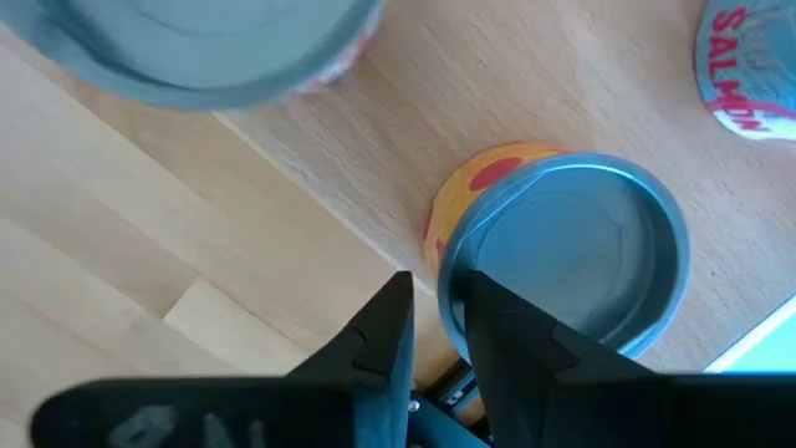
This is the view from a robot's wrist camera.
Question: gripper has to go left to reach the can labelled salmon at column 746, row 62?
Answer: no

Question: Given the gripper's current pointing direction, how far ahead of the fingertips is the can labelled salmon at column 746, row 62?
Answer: In the gripper's forward direction, the gap from the tips to the can labelled salmon at column 746, row 62 measures 1.8cm.

